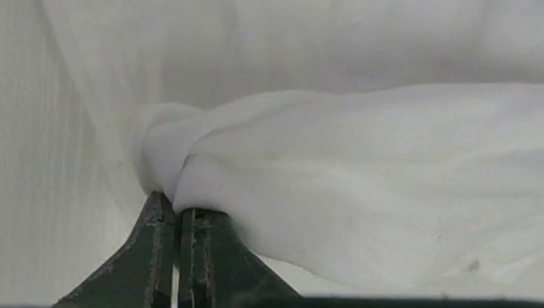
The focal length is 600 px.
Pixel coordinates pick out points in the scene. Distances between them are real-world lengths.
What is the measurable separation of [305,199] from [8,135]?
8.8 cm

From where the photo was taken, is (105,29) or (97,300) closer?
(97,300)

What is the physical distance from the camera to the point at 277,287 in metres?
0.09

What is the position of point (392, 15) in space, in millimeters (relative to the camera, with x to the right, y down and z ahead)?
(36, -42, 187)

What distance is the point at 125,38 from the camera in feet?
0.55

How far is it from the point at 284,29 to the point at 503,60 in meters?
0.07

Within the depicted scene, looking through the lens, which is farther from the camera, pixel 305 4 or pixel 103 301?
pixel 305 4

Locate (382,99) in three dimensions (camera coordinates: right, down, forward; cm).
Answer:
(3.1, -1.6, 17.6)

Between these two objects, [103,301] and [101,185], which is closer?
[103,301]

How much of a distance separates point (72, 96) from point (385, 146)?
92mm

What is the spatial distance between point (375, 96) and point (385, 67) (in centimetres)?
1.9

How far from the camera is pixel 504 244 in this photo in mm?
217

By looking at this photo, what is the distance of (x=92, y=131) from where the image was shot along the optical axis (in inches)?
6.82

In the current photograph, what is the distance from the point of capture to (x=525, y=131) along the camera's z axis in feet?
0.63

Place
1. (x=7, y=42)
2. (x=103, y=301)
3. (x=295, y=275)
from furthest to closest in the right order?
(x=295, y=275) > (x=7, y=42) > (x=103, y=301)

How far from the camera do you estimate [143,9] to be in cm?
16.7

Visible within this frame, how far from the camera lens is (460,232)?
0.20m

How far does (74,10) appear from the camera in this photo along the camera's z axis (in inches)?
6.37

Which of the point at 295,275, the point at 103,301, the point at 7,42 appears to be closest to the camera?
the point at 103,301

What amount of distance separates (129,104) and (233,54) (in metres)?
0.03

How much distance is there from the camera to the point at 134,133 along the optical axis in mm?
172

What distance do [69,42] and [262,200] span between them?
0.07 metres

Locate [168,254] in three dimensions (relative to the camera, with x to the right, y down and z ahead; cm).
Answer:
(-1.8, 1.7, 10.2)
